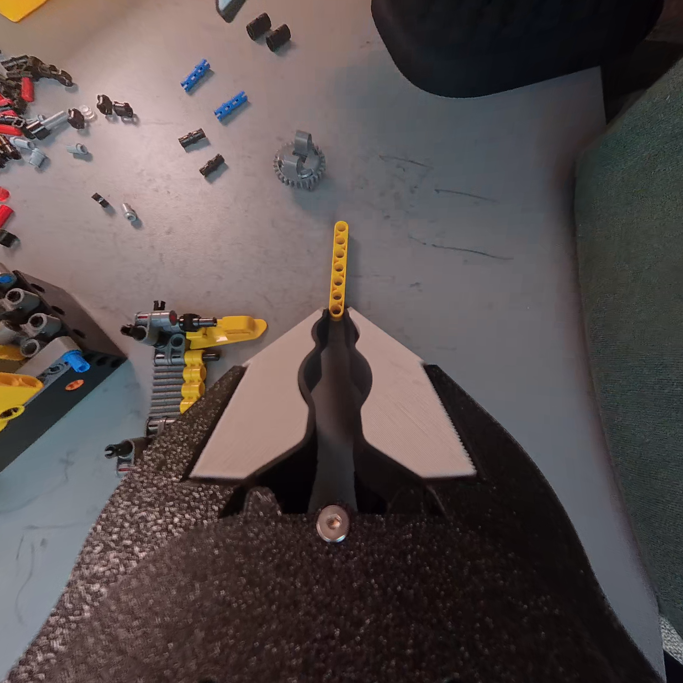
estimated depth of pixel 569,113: 18 cm.
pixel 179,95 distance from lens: 19 cm.
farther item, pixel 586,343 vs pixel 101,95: Pixel 101,95.
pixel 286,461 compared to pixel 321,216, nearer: Pixel 286,461.
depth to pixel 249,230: 17 cm.
